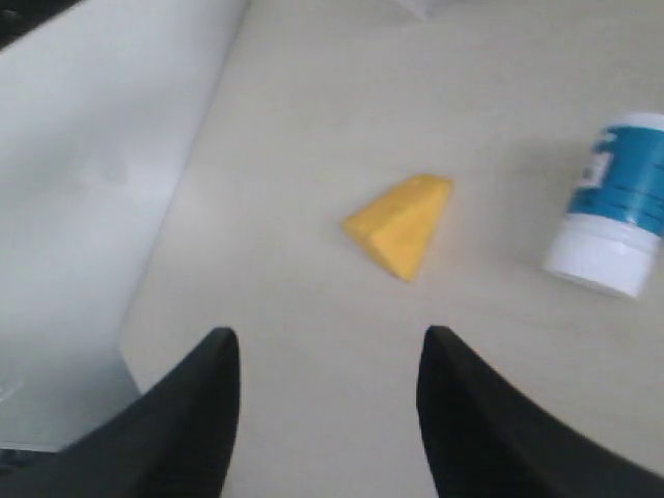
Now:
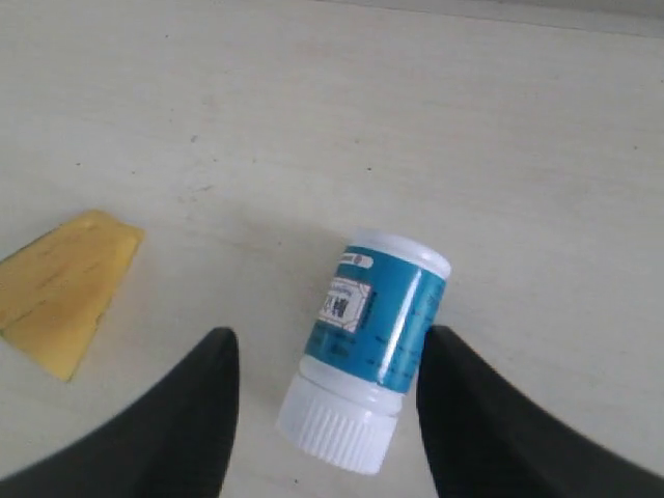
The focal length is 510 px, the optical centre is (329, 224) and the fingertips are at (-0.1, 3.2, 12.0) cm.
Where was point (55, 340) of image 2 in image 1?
[400, 252]
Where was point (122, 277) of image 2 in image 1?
[442, 211]
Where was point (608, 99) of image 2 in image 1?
out of view
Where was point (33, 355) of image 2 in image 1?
[387, 267]
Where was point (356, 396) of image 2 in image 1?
[611, 234]
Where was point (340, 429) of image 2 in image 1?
[598, 258]
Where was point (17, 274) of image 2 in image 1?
[373, 213]
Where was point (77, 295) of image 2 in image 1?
[411, 222]
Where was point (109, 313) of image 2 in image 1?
[435, 238]
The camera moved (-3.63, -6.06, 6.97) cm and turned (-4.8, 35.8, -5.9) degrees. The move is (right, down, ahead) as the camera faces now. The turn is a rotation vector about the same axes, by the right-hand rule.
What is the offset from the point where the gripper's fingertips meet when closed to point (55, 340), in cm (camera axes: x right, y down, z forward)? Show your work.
Match in image 1: (400, 252)
Lens distortion: small
With the camera's turn undone = (400, 252) rotated by (4.8, -35.8, 5.9) degrees = (58, 198)
Shift in y = 198 - 340 = -142 px
Pixels from centre = 198 - 224 = -26 px
Depth = (focal length * move down - pixels from centre * move ahead) / shift = (510 * (-6.06) - (-26) * 6.97) / (-142) = (-3090.6 - (-181.22)) / (-142) = -2909.38 / (-142) = 20.5 cm
Right of the camera = (x - centre x) * depth / focal length = (55 - 329) * 20.5 / 510 = -11.0 cm
Down from the camera = (y - centre y) * depth / focal length = (340 - 224) * 20.5 / 510 = 4.7 cm
Offset = (right, down, depth) - fingertips = (-11.0, 4.7, 20.5) - (-0.1, 3.2, 12.0) = (-10.9, 1.5, 8.5) cm
Is that point where the fingertips would close? no
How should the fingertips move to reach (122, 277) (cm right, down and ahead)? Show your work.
Match in image 1: (442, 211)
Lens distortion: small
With the camera's turn undone = (442, 211) rotated by (4.8, -35.8, 5.9) degrees = (113, 159)
Shift in y = 159 - 277 = -118 px
Pixels from centre = 159 - 224 = -65 px
Depth = (focal length * move down - pixels from centre * move ahead) / shift = (510 * (-6.06) - (-65) * 6.97) / (-118) = (-3090.6 - (-453.05)) / (-118) = -2637.55 / (-118) = 22.4 cm
Right of the camera = (x - centre x) * depth / focal length = (122 - 329) * 22.4 / 510 = -9.1 cm
Down from the camera = (y - centre y) * depth / focal length = (277 - 224) * 22.4 / 510 = 2.3 cm
Offset = (right, down, depth) - fingertips = (-9.1, 2.3, 22.4) - (-0.1, 3.2, 12.0) = (-9.0, -0.9, 10.4) cm
Is that point where the fingertips would close? no
